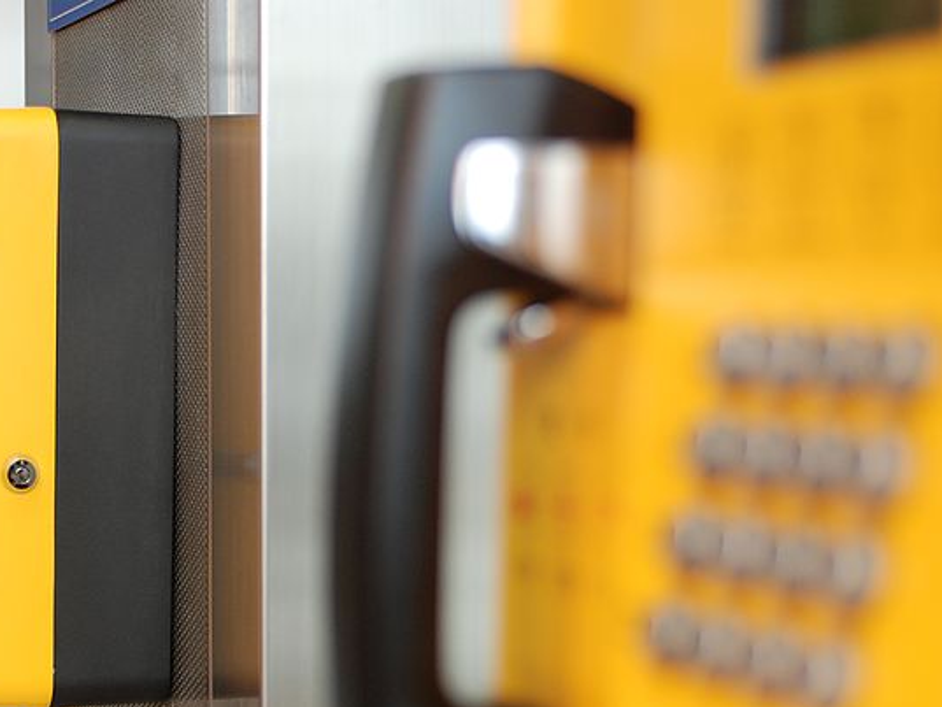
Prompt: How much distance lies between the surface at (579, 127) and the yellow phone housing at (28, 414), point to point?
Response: 0.54 metres

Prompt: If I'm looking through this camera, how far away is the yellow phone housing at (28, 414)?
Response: 1.86 metres

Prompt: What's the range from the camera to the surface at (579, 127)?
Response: 1.43 metres

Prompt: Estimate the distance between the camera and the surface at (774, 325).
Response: 1.34 metres

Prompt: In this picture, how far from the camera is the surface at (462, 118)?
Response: 1.46 metres

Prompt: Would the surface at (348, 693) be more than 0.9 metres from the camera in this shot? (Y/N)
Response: Y

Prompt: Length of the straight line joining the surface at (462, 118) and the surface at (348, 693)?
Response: 0.31 metres

